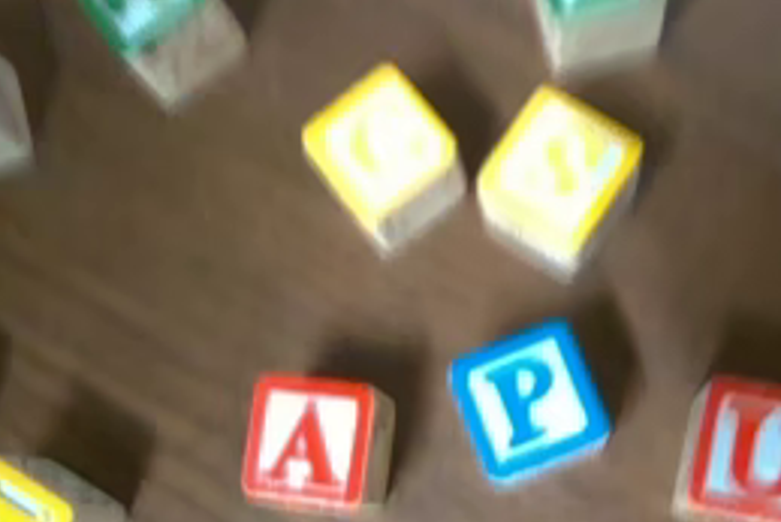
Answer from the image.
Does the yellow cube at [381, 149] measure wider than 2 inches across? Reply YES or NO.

NO

